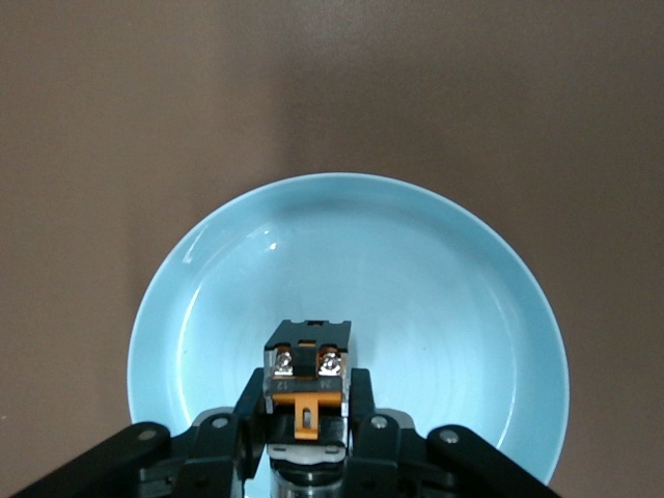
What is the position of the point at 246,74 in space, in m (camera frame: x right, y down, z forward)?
(-0.040, -0.080, 0.179)

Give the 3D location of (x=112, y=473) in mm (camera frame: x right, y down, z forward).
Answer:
(-53, 52, 94)

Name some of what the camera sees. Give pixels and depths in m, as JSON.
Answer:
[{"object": "orange switch", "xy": [308, 371], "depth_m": 0.129}, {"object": "blue plate", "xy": [415, 280], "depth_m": 0.176}]

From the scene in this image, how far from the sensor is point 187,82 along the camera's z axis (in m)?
0.182

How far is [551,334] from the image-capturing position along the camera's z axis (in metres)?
0.160

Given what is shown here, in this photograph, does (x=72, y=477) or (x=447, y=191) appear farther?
(x=447, y=191)

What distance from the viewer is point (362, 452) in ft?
0.322

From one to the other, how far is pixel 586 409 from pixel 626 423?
0.018 m

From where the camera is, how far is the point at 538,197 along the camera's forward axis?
6.85 inches

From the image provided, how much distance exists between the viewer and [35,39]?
18.6 centimetres

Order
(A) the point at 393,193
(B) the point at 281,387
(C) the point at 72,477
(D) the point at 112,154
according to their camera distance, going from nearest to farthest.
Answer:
(C) the point at 72,477 → (B) the point at 281,387 → (A) the point at 393,193 → (D) the point at 112,154

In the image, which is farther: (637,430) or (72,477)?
(637,430)

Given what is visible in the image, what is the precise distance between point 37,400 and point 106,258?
0.085 m

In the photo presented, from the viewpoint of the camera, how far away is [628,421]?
0.180m

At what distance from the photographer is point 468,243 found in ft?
0.547

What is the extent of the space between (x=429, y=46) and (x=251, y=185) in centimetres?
9.8

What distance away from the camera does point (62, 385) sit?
202mm

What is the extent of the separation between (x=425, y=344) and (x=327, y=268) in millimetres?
56
